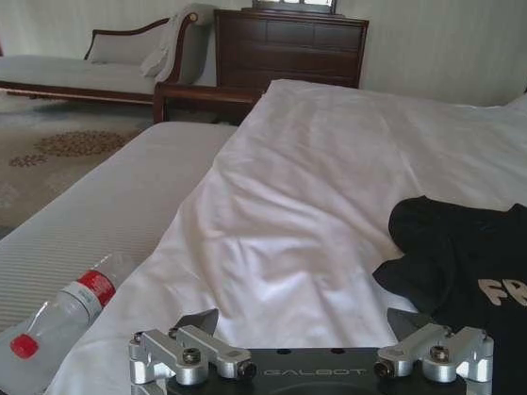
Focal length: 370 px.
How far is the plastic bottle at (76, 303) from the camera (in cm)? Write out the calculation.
Real size ≈ 21.6 cm
Edge pixels: (29, 360), (119, 252)
Size in the image = sqrt((119 - 29)^2 + (360 - 252)^2) = 141 px
Depth = focal length * real size / size in the image = 370 * 21.6 / 141 = 56.7 cm
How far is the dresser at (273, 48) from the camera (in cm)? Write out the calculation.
Real size ≈ 113.6 cm
Edge pixels: (216, 47), (363, 52)
Size in the image = sqrt((363 - 216)^2 + (52 - 47)^2) = 147 px
Depth = focal length * real size / size in the image = 370 * 113.6 / 147 = 285.9 cm
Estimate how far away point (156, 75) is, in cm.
281.3
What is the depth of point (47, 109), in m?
3.205
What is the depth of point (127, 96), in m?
2.841
